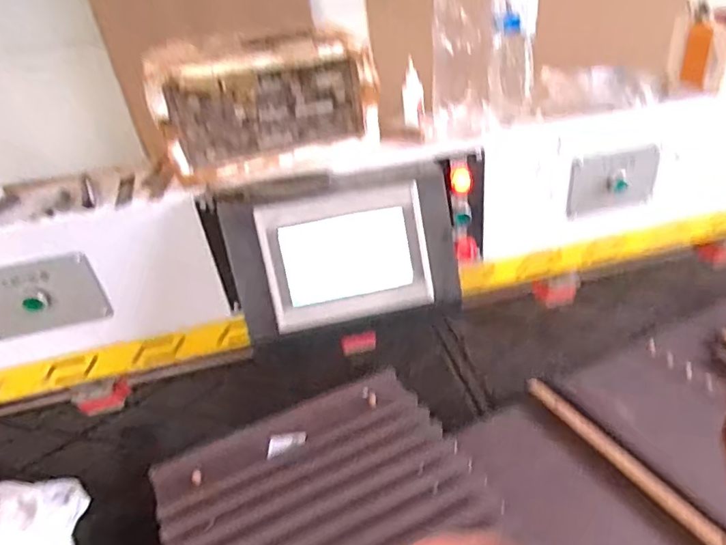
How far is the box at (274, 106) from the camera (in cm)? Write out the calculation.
Endpoints: (153, 121), (376, 68)
Real span ≈ 29.6 cm
Span in the image = √((376 - 153)² + (121 - 68)²) = 229 px
Focal length ≈ 540 px
Depth = focal length × real span / span in the image = 540 × 29.6 / 229 = 69.8 cm
